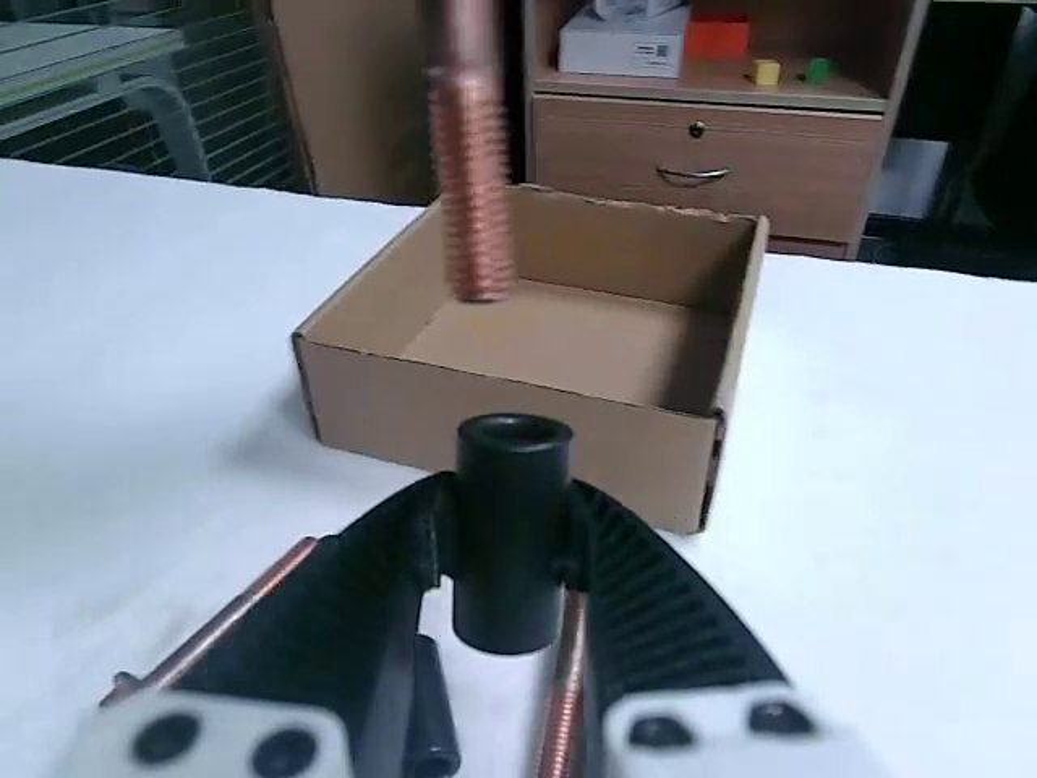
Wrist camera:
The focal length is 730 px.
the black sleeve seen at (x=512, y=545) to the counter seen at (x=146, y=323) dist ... 31 cm
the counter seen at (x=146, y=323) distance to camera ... 37 cm
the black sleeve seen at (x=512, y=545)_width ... 2 cm
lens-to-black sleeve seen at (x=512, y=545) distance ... 12 cm
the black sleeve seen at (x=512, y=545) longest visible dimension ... 4 cm
